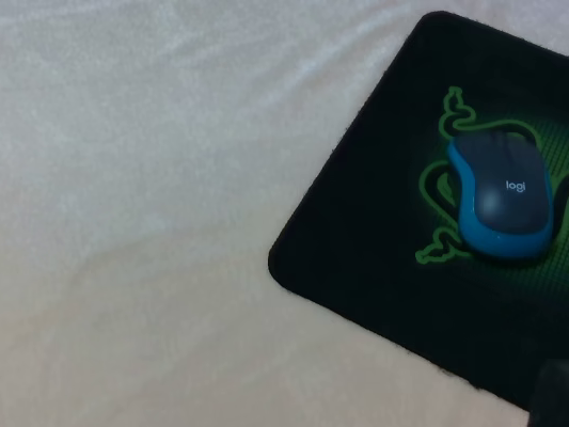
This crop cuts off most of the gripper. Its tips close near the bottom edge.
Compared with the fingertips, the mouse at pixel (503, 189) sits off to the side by 153 millimeters to the right.
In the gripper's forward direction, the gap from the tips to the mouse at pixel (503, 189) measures 256 millimeters.
